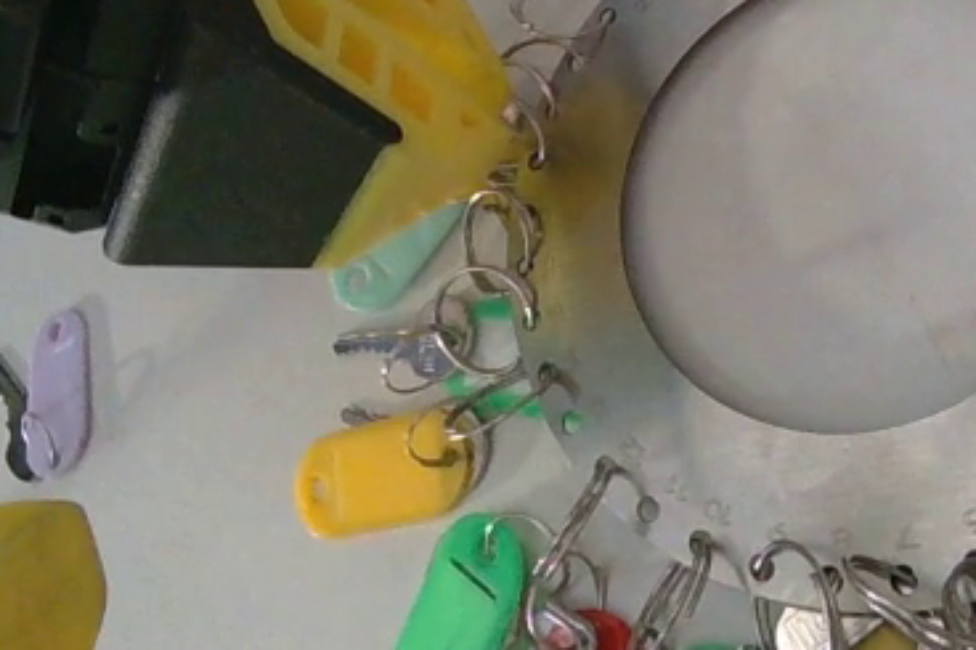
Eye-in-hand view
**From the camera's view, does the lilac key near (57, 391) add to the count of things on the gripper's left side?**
yes

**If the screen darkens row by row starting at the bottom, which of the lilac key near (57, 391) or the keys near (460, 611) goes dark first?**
the keys

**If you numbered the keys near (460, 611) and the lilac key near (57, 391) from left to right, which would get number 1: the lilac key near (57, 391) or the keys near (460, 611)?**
the lilac key

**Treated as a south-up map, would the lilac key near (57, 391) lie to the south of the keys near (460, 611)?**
yes

